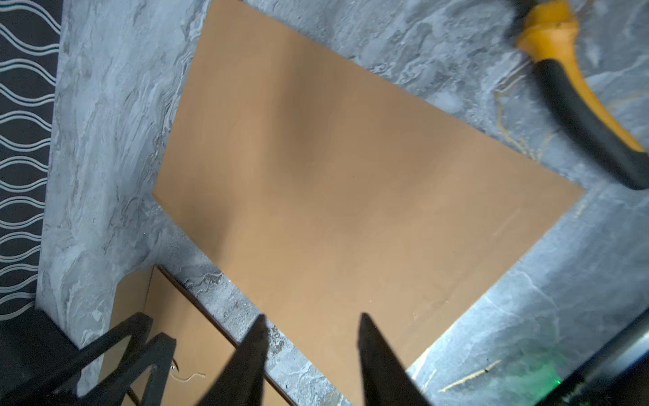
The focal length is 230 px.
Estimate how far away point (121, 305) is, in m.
0.344
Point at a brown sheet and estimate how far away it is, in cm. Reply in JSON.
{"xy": [348, 200], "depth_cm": 19.8}
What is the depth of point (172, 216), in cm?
29.7
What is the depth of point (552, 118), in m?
0.140
